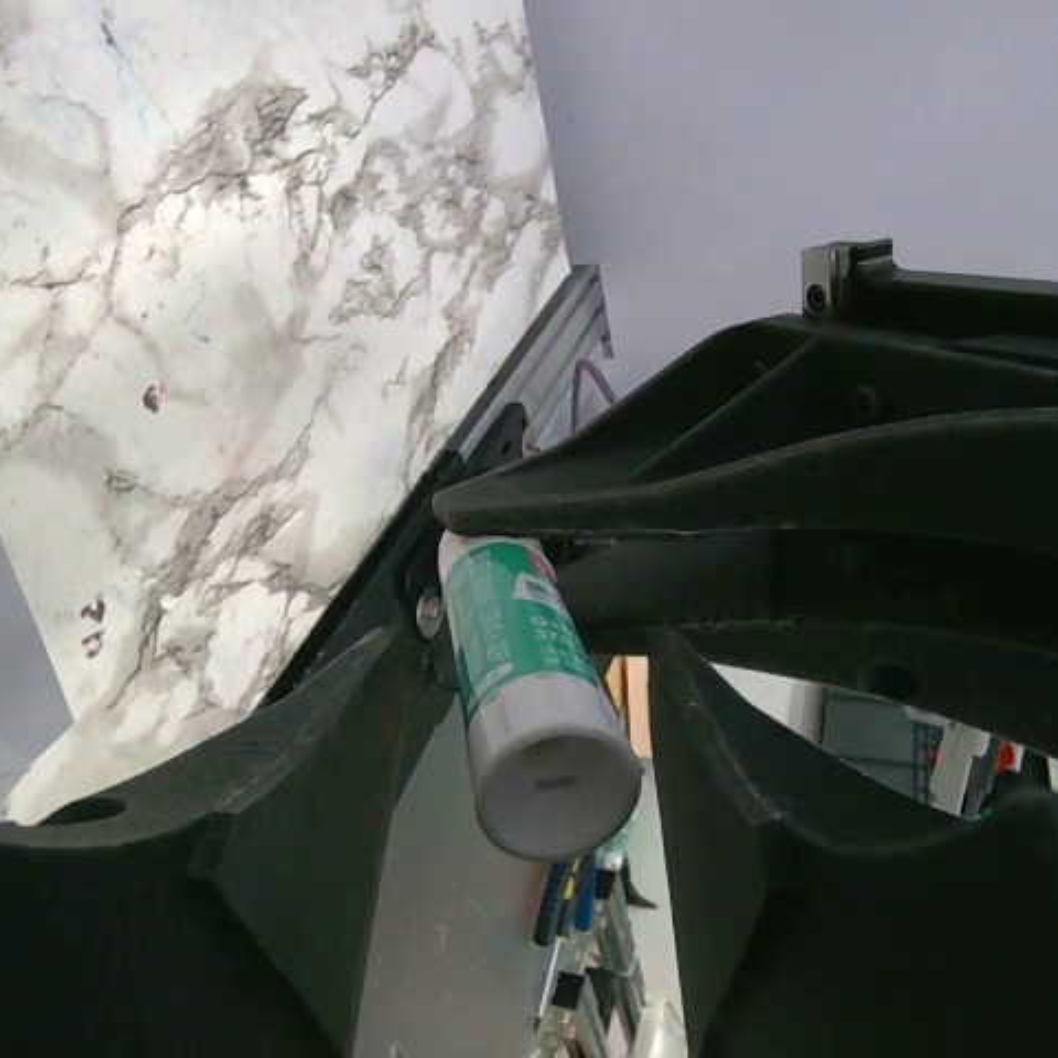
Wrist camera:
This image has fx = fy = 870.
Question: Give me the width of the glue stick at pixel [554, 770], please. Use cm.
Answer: About 1.9 cm.

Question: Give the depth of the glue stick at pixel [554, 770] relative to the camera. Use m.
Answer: Around 0.101 m.

